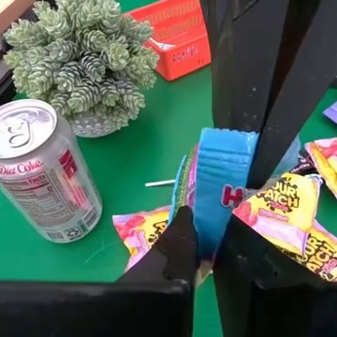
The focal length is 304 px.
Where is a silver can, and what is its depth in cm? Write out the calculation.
Location: (38, 168)
Opposite edges: (10, 198), (76, 139)
Size in pixels = sqrt((76 - 10)**2 + (198 - 139)**2) = 89 px
Physical size ~ 6.2 cm
Distance = focal length * physical size / size in pixels = 304 * 6.2 / 89 = 21.2 cm
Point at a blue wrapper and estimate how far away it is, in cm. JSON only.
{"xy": [206, 220], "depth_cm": 8.3}
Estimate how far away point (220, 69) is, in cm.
7.8
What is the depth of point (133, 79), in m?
0.283
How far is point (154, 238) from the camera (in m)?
0.262
